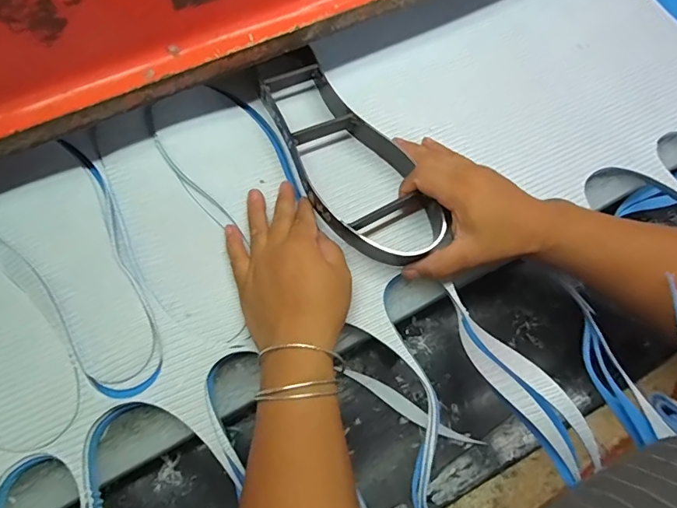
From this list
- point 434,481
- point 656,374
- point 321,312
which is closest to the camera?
point 321,312

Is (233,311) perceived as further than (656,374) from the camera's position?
No

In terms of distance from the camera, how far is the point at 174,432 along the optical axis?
35.9cm

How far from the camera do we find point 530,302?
17.95 inches

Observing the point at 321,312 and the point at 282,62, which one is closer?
the point at 321,312

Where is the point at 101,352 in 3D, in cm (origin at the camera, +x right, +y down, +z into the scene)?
(-19.1, 7.9, 36.4)

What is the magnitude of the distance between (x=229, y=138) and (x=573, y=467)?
386 millimetres

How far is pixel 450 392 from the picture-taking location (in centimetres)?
42.1

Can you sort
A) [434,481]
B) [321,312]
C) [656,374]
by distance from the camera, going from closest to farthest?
[321,312] → [434,481] → [656,374]

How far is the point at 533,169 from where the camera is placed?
0.47 meters

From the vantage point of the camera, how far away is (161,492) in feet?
1.23

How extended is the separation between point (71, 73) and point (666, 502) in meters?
0.47

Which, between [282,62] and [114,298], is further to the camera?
[282,62]

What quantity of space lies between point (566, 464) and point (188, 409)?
270 millimetres

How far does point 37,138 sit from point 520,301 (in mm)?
453

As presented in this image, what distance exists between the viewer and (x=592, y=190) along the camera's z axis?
0.48 metres

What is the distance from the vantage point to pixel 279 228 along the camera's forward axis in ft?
1.26

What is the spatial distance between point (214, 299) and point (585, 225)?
0.31 meters

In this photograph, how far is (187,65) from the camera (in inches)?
14.87

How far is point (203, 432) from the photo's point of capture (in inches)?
13.74

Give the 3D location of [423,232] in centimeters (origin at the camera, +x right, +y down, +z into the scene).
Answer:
(7.9, -2.0, 42.6)

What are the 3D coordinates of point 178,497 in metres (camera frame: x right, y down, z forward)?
(-0.131, 0.199, 0.375)

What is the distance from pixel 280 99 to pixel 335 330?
255 millimetres
